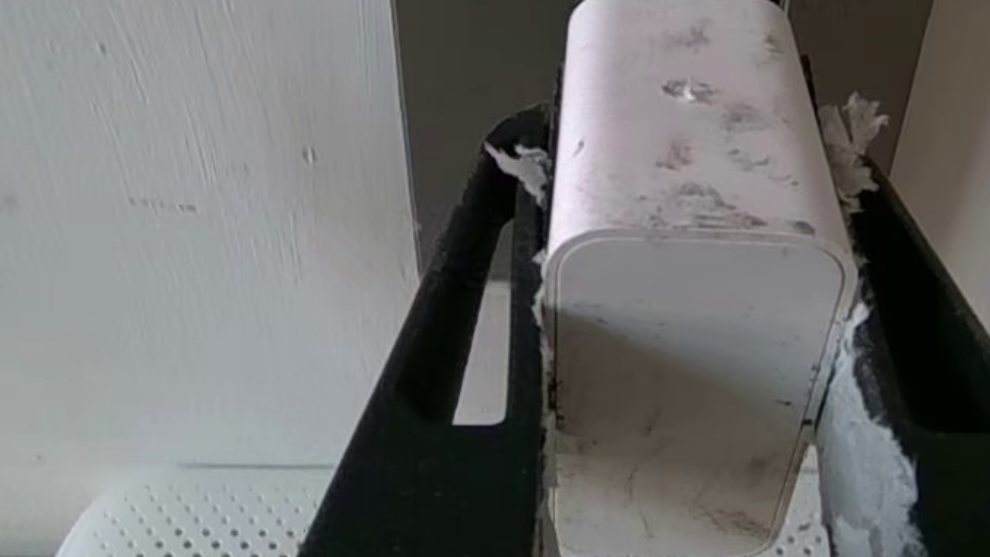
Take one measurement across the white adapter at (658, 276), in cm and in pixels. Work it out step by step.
Actual size ~ 2.9 cm
Opposite edges: (543, 268), (856, 291)
Size in the image = sqrt((856 - 543)**2 + (291 - 268)**2) = 314 px
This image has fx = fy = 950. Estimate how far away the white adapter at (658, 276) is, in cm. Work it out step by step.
Depth = focal length * actual size / size in the image = 950 * 2.9 / 314 = 8.8 cm
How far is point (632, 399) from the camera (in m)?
0.096
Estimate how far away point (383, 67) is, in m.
0.163
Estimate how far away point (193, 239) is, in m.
0.182
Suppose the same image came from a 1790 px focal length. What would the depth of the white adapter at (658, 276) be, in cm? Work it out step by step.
Depth = focal length * actual size / size in the image = 1790 * 2.9 / 314 = 16.5 cm
